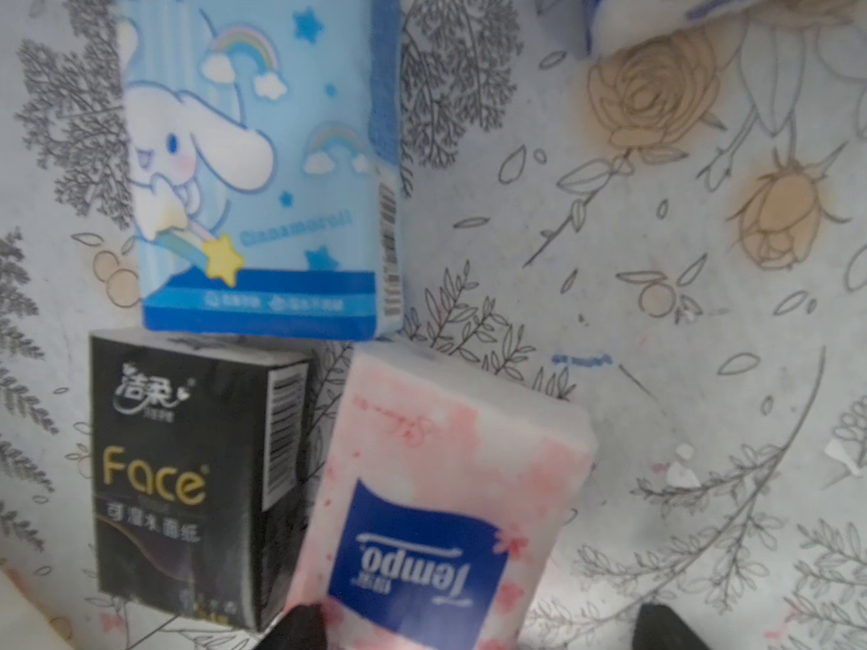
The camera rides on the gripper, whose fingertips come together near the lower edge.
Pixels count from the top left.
Along where the gripper points, the separation between its tips and the teal packet at pixel (258, 69) is 3.2 cm.
The alignment correction needed for the pink-white packet at pixel (460, 456) in the tool frame is 0.4 cm to the left and 3.6 cm up.
Along the gripper's pointing direction, the pink-white packet at pixel (460, 456) lies ahead of the fingertips by 0.9 cm.
The range from the camera to the box at pixel (196, 402) is 9.8 cm.
To be aimed dead at the box at pixel (196, 402), I should move in my camera view up.
